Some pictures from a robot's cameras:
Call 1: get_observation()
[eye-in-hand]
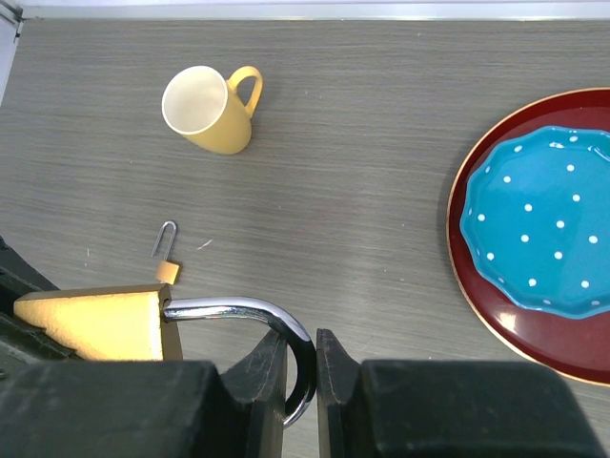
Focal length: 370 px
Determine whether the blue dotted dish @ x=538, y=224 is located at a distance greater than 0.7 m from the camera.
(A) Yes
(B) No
B
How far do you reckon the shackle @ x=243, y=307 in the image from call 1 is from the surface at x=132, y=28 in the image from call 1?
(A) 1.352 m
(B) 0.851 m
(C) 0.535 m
C
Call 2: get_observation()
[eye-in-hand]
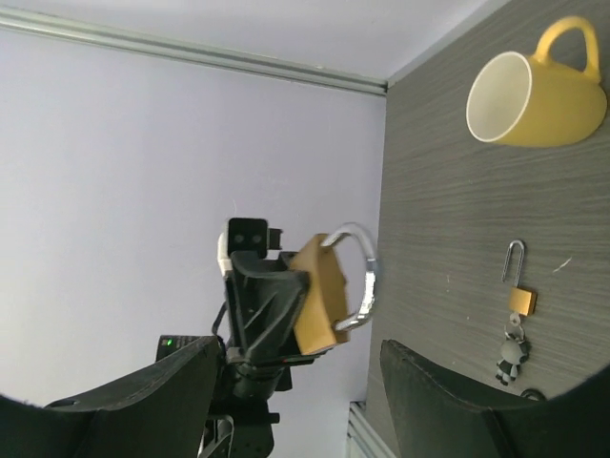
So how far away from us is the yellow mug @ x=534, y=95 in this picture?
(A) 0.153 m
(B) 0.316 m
B
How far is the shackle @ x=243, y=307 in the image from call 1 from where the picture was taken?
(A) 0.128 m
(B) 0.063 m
A
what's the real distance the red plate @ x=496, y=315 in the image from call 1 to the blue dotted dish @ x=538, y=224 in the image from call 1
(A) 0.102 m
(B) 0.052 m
A
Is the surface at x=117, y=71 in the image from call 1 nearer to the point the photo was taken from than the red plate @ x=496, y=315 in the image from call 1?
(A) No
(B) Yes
A
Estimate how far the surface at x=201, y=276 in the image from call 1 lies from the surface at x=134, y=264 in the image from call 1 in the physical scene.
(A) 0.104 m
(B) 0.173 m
A
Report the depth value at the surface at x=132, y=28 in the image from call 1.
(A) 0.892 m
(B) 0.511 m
B
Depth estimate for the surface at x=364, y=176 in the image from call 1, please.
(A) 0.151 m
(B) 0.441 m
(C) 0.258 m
B
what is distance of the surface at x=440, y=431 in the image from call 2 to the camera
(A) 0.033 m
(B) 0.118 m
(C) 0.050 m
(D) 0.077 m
D
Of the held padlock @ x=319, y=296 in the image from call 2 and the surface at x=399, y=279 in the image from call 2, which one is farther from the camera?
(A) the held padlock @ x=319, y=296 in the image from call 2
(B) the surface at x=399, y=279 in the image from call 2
B
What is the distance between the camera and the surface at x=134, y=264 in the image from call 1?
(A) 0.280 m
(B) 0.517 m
B
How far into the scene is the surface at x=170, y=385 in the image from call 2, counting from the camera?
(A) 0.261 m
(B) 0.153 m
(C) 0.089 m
C
